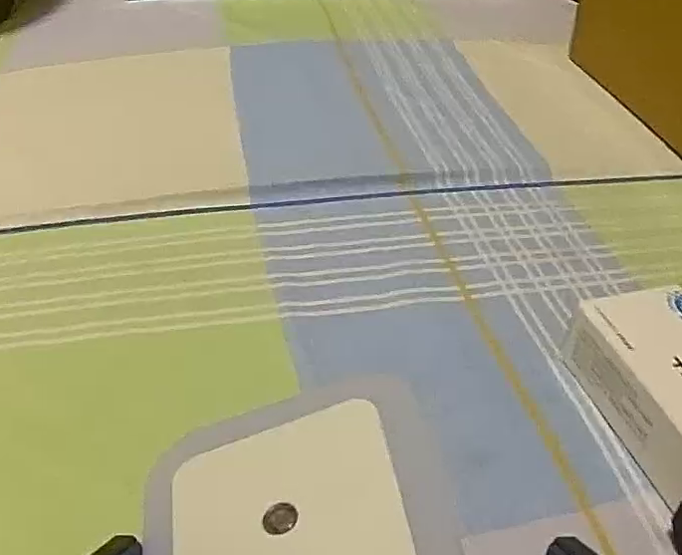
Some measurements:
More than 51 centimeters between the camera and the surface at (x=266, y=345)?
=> no
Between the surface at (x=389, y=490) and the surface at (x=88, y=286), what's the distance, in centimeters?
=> About 17.0 centimeters apart.
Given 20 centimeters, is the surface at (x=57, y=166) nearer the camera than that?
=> no
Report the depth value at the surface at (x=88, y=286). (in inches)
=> Estimated at 10.4 inches.
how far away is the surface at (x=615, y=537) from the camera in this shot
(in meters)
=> Close to 0.191 meters.
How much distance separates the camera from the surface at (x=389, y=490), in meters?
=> Approximately 0.134 meters.
